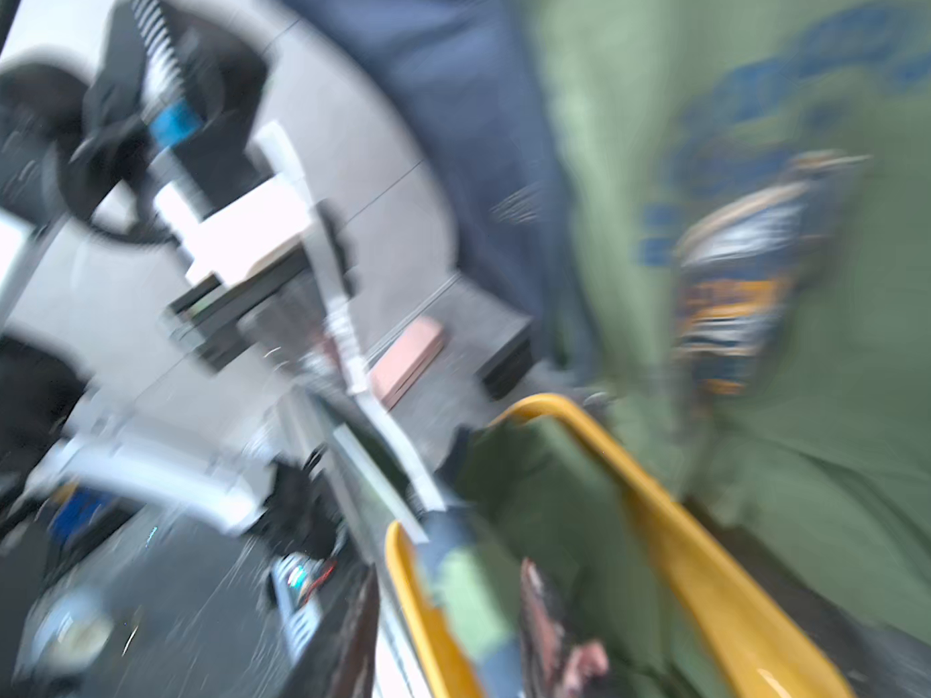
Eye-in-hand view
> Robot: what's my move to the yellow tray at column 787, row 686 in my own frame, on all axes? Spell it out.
Right twenty-four centimetres, then down twenty-seven centimetres, then forward twelve centimetres.
